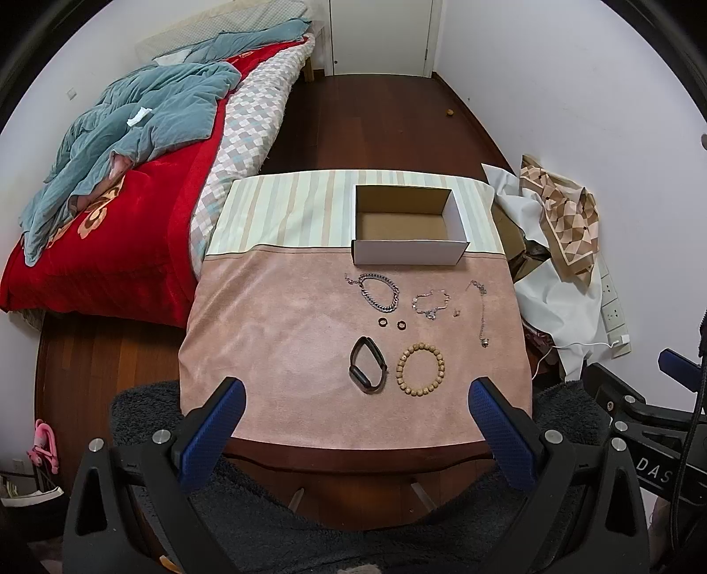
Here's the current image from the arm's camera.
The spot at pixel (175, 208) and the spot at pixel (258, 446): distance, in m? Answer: 0.473 m
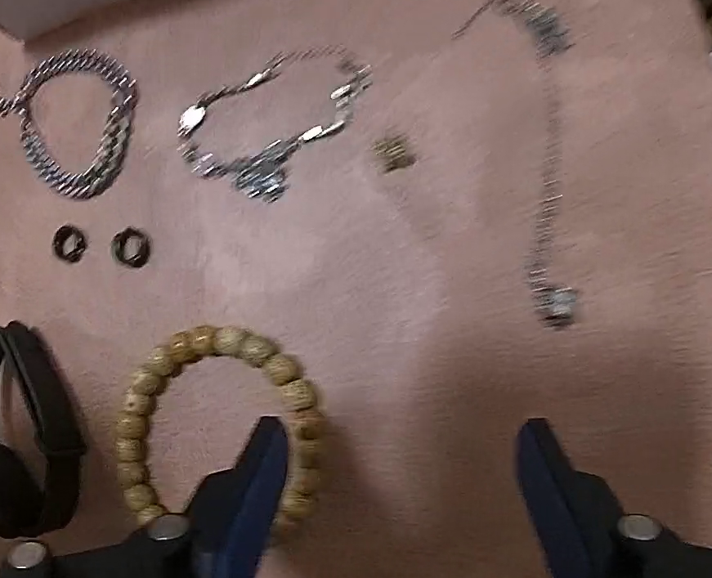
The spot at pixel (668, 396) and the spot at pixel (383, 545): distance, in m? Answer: 0.104 m
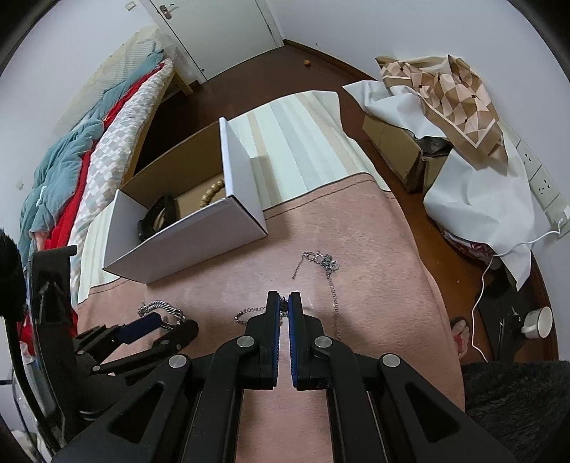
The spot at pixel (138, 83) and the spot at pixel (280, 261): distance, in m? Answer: 1.652 m
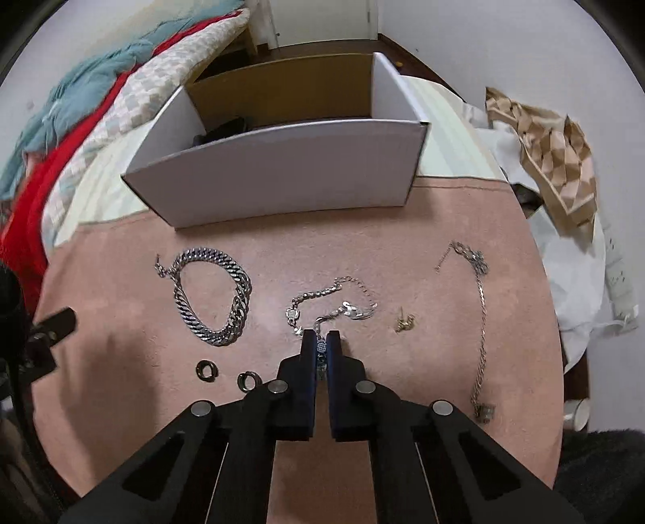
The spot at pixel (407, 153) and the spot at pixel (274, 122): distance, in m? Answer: 0.154 m
